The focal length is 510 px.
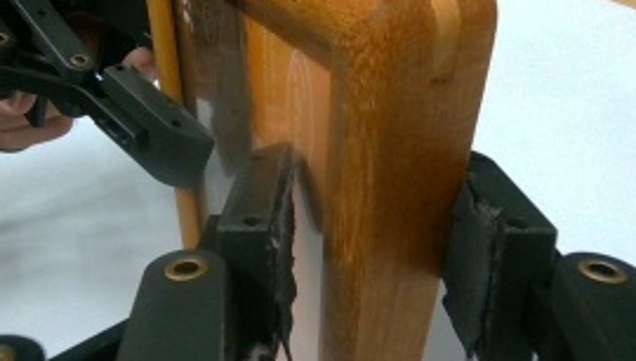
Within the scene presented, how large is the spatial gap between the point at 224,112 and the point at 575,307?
10.9 cm

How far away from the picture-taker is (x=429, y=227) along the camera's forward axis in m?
0.087

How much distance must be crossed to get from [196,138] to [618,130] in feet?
0.855

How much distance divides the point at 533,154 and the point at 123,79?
0.235m

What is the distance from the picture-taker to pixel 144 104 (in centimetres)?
15.0

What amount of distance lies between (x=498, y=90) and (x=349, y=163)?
304 mm

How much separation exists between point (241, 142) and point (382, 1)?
7.8 cm

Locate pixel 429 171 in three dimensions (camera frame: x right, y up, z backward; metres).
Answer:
(0.018, 0.002, -0.081)

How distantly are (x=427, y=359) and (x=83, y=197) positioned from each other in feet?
0.792

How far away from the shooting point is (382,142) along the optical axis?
0.072 m

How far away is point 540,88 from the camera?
34.2 centimetres

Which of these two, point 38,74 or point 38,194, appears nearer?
point 38,74

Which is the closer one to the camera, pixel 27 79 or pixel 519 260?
pixel 519 260

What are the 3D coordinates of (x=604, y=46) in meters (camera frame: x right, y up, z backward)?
(0.207, 0.097, -0.367)

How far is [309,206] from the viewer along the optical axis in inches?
3.70

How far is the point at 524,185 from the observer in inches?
11.10

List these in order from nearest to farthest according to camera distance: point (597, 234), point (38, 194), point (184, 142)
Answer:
point (184, 142) → point (597, 234) → point (38, 194)

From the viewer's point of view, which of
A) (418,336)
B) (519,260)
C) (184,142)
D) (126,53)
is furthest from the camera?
(126,53)

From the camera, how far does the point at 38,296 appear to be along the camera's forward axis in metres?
0.282

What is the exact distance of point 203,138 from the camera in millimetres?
152

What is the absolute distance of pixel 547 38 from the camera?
385 mm

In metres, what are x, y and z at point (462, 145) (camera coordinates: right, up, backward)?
(0.023, 0.006, -0.083)
